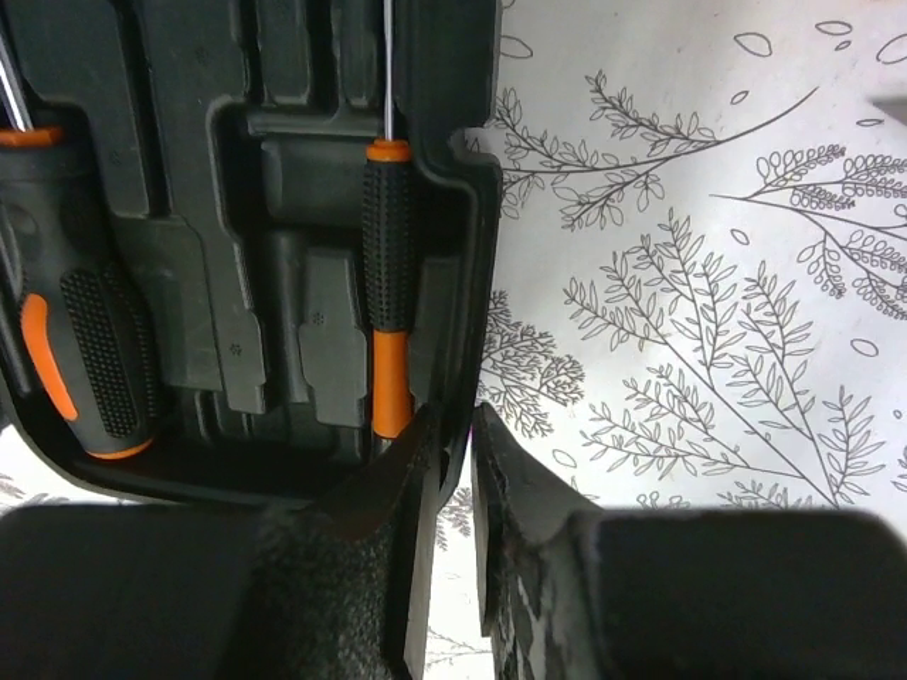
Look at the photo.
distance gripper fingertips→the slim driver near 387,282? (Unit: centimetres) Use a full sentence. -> From the fingertips, the distance to the slim driver near 387,282 comes to 4.1 centimeters.
